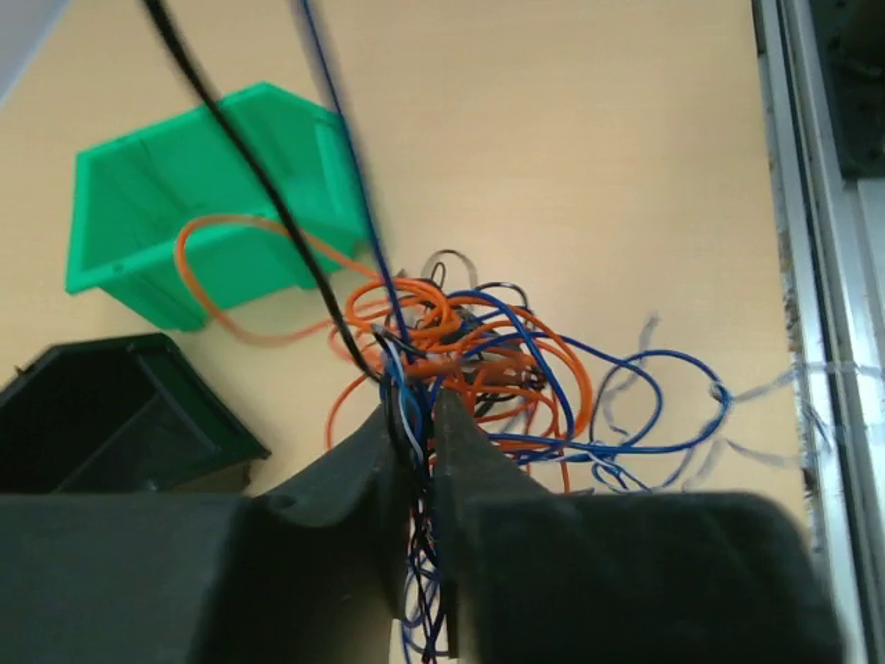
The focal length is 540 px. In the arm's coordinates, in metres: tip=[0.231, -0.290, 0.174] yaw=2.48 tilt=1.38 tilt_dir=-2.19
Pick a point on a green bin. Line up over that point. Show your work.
Green bin: at (173, 172)
Spot straight below the gripper: (504, 506)
Gap right in the picture ≈ -0.218 m
Gap up in the picture ≈ 0.234 m
Picture right, in the arm's axes = (cos(yaw), sin(yaw)) = (cos(2.48), sin(2.48)) = (-0.789, 0.614)
Picture up, in the arm's axes = (-sin(yaw), cos(yaw)) = (-0.614, -0.789)
Move = gap right × picture right + gap up × picture up = -0.218 × (-0.789, 0.614) + 0.234 × (-0.614, -0.789) = (0.028, -0.318) m
Target = tip + move = (0.231, -0.290) + (0.028, -0.318) = (0.259, -0.608) m
Distance to move = √(0.028² + (-0.318)²) = 0.319 m
Lined up to begin with (within 0.02 m)? 0.319 ≥ 0.02, so no
